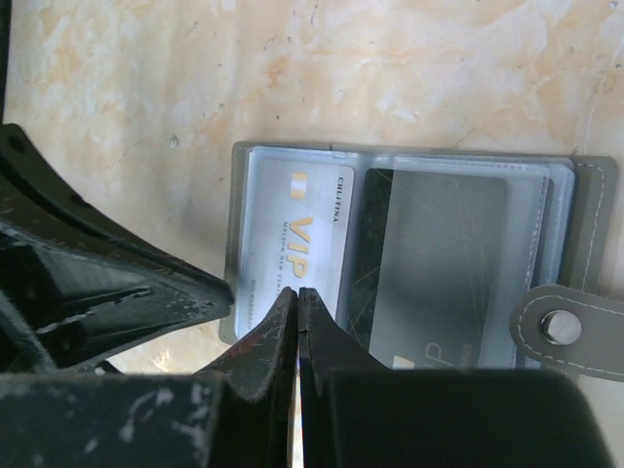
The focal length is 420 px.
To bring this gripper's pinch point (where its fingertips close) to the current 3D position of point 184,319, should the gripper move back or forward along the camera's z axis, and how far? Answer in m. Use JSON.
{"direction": "forward", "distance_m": 0.043}

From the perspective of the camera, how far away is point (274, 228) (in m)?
0.191

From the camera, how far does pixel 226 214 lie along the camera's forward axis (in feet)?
0.742

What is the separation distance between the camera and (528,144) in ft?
0.459

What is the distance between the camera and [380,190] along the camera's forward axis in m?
0.160

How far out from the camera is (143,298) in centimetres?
18.4

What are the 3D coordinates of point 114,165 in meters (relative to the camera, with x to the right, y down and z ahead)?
(-0.137, -0.048, 0.292)

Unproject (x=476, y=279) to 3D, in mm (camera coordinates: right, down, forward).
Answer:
(55, 15, 140)

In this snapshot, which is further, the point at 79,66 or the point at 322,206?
the point at 79,66

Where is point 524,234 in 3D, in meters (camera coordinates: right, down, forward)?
(0.066, 0.000, 0.130)

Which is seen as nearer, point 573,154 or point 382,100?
point 573,154

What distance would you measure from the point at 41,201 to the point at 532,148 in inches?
7.42

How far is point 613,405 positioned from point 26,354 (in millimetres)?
220

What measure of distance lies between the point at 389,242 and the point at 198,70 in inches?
6.06

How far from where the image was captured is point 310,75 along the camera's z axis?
19.1 cm

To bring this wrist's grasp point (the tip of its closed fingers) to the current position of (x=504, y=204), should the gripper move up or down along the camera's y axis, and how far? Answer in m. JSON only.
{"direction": "up", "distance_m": 0.031}

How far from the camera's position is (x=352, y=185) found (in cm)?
16.7

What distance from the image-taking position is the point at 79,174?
322 mm

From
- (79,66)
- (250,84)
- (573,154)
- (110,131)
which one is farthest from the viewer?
(79,66)

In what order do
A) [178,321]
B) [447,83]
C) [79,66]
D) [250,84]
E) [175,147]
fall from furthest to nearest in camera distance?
[79,66], [175,147], [250,84], [178,321], [447,83]

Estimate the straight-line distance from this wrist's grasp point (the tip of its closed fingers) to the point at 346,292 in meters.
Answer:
0.028

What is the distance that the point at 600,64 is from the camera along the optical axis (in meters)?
0.127

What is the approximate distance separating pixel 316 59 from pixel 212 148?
78mm

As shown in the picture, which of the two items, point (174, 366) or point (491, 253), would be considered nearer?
point (491, 253)

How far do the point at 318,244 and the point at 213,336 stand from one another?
99 mm

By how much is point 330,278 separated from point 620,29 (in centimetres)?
12.6

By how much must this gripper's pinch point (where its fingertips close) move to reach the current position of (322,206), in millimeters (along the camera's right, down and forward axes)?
(8, -33, 26)
